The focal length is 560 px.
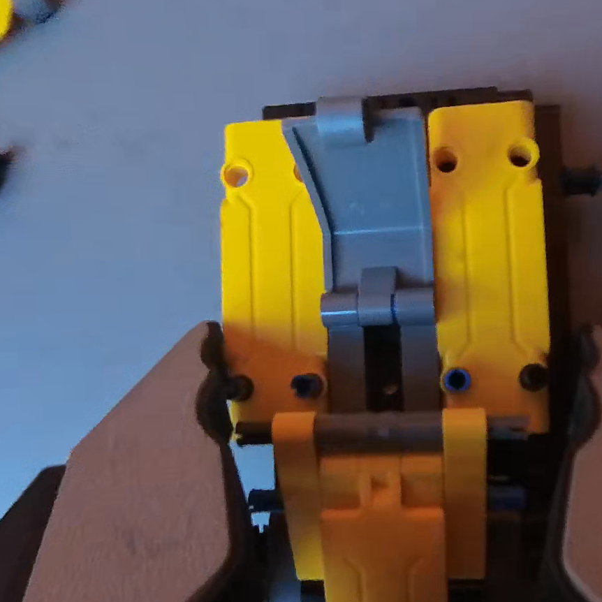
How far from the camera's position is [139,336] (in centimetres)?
17.5

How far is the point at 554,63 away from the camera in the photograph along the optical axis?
0.154 m

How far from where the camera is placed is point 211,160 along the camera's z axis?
0.177 metres

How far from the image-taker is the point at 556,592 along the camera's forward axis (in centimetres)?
6.2

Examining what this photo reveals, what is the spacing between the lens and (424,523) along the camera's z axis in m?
0.098

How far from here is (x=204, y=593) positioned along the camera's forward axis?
68 mm

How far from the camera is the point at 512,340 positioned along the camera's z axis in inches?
4.52

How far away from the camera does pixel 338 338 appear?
12.3 centimetres
